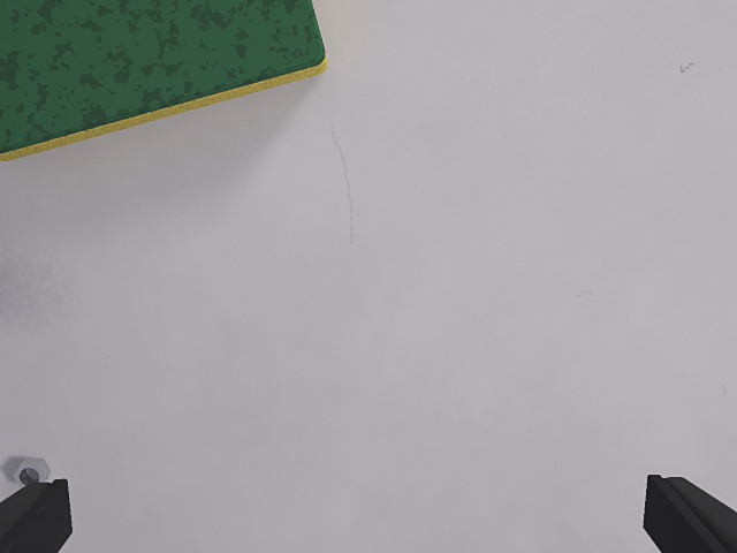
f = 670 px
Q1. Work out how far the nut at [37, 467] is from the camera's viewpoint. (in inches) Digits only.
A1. 9.1

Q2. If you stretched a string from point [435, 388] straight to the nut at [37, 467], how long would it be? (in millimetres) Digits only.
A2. 140

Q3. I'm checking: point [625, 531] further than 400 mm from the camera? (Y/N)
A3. N

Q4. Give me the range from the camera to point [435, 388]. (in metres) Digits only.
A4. 0.236

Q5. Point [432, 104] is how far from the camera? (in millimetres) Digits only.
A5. 218

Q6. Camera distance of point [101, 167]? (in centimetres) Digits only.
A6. 21.9

